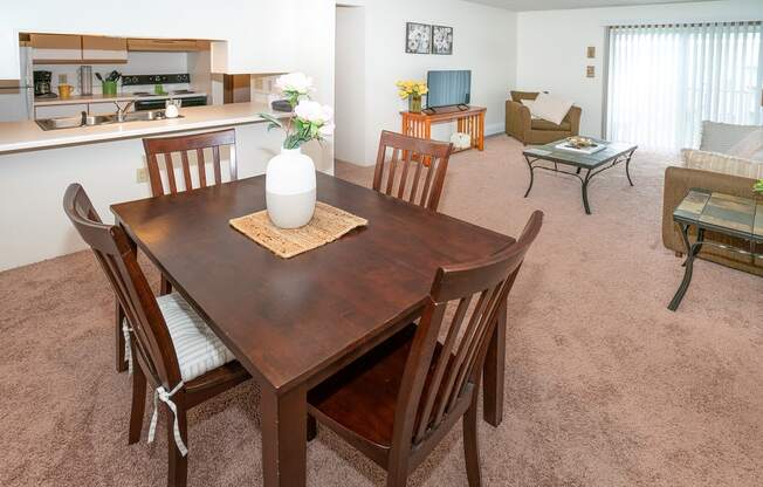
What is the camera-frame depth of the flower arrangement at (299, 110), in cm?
176.2
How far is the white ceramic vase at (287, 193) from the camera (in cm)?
175.5
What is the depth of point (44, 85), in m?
5.289
